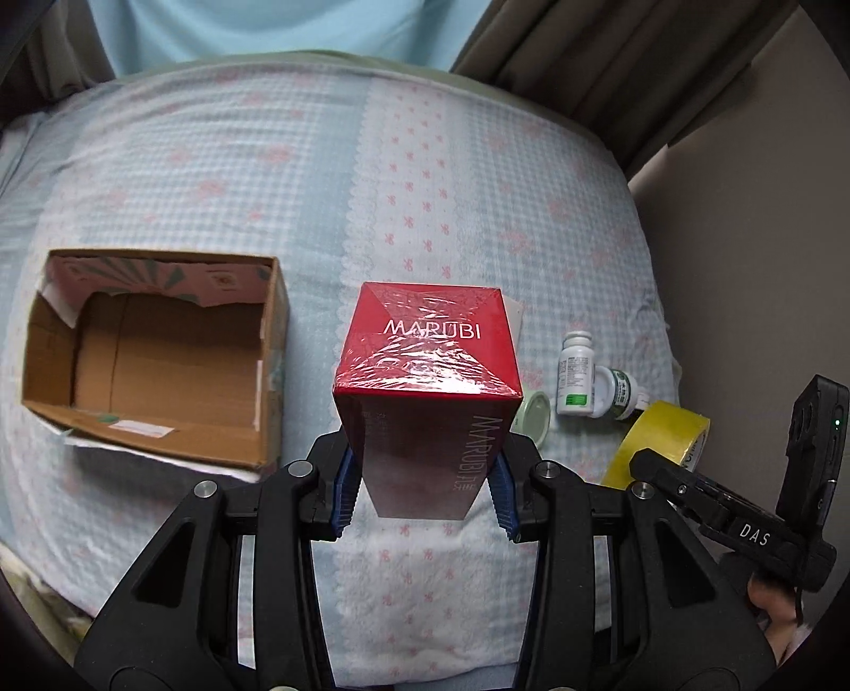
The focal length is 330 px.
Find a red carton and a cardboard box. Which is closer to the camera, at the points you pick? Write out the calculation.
Red carton: at (426, 385), depth ≈ 7.0 cm
Cardboard box: at (154, 353), depth ≈ 27.2 cm
Comparison: 7.0 < 27.2
Closer: red carton
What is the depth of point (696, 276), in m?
0.574
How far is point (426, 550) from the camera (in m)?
0.297
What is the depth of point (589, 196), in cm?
53.8
